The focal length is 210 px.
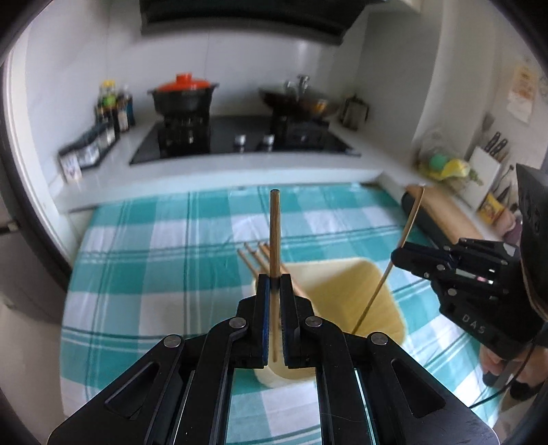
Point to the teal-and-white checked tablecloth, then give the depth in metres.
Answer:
(154, 246), 0.369 metres

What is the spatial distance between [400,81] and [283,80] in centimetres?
55.4

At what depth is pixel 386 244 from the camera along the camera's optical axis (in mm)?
454

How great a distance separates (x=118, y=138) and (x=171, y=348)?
884 mm

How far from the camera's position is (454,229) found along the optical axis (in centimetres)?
41.5

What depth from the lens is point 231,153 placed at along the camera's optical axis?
564 millimetres

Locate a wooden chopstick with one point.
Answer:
[274,219]

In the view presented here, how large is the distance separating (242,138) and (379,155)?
535mm

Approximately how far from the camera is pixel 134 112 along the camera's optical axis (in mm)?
718

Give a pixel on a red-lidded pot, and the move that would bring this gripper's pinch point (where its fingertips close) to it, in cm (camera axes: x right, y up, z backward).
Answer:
(185, 92), offset (-26.2, 43.9, -37.3)

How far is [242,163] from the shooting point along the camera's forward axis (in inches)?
20.84

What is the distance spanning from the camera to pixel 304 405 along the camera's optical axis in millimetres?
208

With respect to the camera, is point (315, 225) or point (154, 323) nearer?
point (154, 323)

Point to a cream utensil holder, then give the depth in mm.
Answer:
(346, 291), 273 mm

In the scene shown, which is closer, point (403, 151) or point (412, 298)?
point (412, 298)

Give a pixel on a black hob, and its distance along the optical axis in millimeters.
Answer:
[239,136], 574 millimeters

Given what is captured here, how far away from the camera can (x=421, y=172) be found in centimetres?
70.3

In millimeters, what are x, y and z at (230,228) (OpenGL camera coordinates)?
(-86, -3, -432)

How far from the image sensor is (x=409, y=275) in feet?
1.28

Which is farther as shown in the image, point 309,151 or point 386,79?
point 386,79

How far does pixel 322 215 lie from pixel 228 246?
0.778ft

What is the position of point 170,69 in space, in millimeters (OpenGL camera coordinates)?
(-446, 688, -656)
